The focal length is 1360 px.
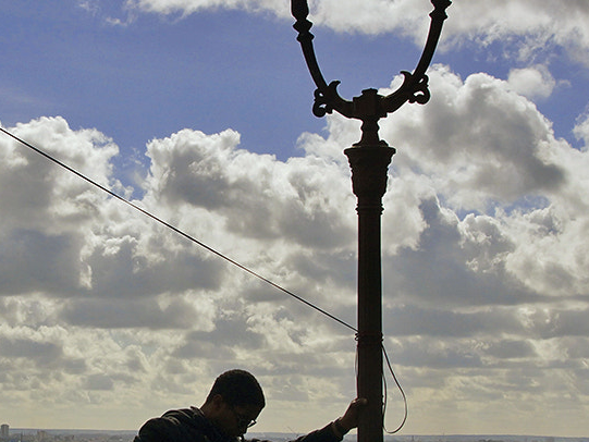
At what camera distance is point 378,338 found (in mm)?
4860

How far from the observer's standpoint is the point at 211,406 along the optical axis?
5383 mm

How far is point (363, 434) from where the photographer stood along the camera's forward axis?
15.7 ft

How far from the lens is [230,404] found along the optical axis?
5.36m

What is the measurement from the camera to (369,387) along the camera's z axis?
4.75 m

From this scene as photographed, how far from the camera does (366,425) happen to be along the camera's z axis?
4733 millimetres

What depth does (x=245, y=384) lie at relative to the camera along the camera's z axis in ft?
17.8

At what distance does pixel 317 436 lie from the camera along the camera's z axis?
5286mm
